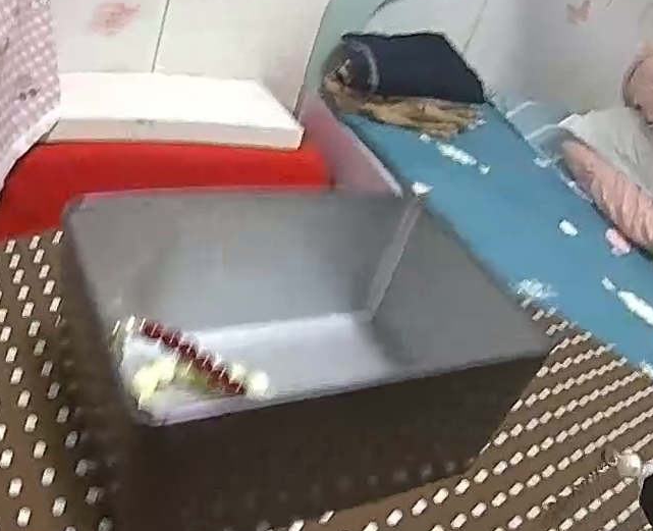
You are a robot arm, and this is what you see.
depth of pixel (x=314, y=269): 0.27 meters
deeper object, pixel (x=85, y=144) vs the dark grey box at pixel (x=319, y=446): pixel (x=85, y=144)
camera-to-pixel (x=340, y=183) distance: 1.43 meters
